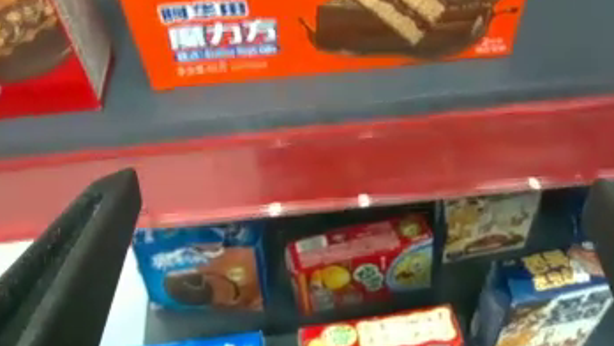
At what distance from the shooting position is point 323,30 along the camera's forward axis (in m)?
0.288

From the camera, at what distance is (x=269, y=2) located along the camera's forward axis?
27.3 centimetres

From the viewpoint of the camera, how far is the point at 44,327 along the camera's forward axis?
8.5cm

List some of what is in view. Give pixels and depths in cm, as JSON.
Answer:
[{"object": "red edge strip", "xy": [459, 150], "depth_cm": 29.9}]

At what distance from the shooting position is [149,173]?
0.298 meters

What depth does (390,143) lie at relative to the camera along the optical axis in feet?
0.968

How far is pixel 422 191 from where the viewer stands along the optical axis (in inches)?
12.13

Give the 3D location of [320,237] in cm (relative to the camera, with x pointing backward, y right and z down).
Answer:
(-64.4, 1.5, 7.3)

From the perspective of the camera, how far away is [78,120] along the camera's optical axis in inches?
12.01

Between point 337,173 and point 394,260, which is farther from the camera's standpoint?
point 394,260

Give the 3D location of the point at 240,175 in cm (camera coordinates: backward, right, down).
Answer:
(-30.0, -3.4, 0.2)

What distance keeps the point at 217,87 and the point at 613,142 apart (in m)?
0.210

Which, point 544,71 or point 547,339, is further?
point 547,339

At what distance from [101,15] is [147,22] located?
76mm

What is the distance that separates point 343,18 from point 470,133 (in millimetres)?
85

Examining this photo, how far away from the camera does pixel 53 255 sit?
3.96 inches

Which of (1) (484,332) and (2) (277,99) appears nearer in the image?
(2) (277,99)

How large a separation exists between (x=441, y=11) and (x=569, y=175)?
0.114 meters
